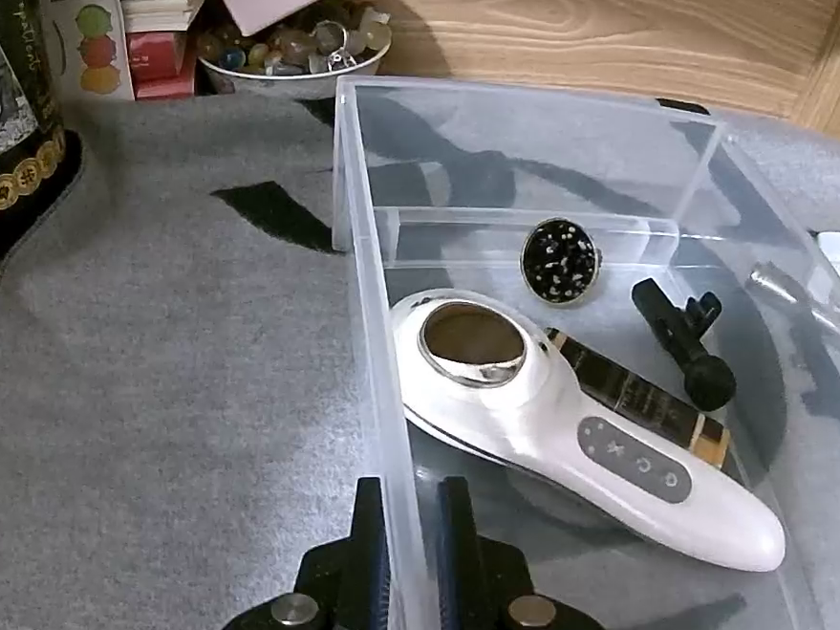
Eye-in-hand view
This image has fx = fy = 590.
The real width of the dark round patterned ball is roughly 32 mm.
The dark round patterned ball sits 224 mm from the camera.
